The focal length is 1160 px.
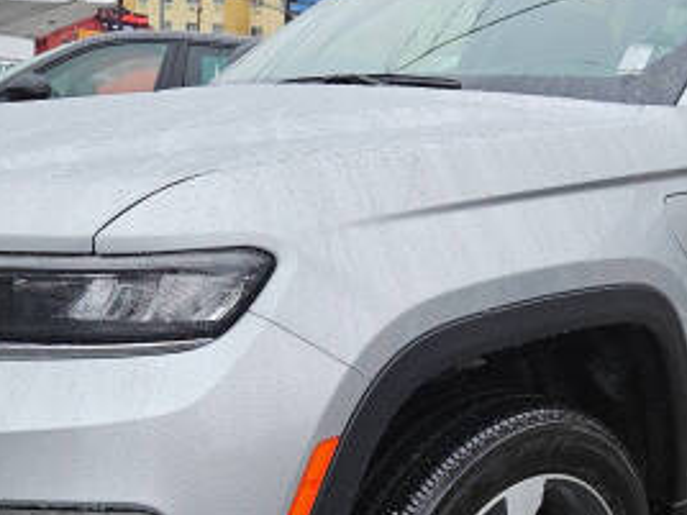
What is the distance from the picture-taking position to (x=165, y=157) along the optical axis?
1.69 meters

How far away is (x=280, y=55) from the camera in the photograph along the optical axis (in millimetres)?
3147

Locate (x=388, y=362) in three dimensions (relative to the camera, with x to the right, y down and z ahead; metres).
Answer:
(0.06, 0.15, 1.59)

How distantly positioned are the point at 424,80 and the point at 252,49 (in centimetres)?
96

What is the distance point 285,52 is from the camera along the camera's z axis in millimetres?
3153

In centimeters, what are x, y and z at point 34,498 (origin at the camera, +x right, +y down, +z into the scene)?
(-39, 30, 144)

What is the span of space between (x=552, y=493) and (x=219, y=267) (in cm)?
77

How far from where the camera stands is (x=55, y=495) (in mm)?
1438

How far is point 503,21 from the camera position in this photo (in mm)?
2686

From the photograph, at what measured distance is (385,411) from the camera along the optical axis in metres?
1.59

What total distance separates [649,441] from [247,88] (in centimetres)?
120

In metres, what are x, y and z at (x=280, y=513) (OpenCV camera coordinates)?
(-0.08, 0.33, 1.49)

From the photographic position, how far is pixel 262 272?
59.5 inches

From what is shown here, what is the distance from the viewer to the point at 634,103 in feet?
7.32

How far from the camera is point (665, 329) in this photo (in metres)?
2.04
